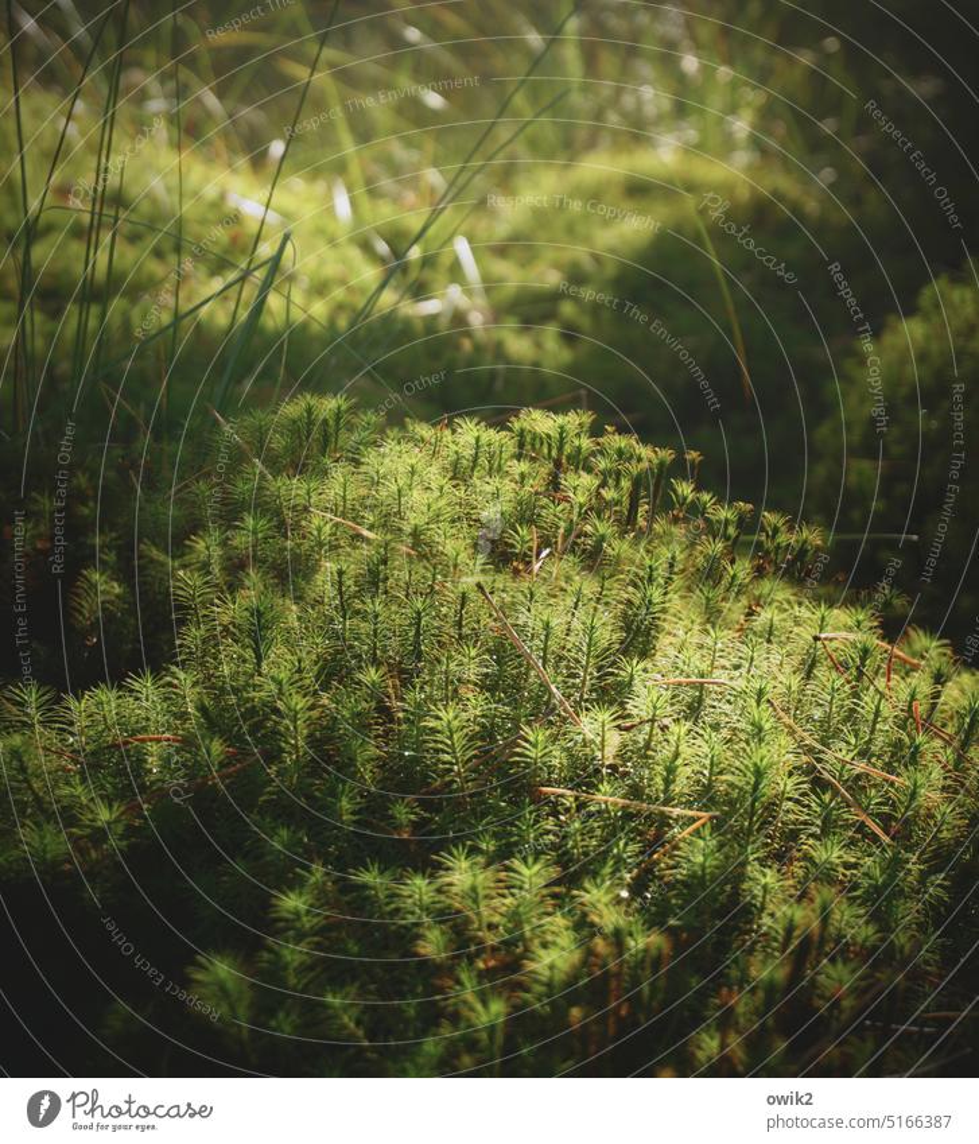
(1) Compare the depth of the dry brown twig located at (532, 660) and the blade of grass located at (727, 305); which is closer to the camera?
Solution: dry brown twig
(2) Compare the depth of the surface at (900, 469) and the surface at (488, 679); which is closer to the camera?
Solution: surface at (488, 679)
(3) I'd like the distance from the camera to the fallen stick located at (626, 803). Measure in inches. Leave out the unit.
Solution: 13.6
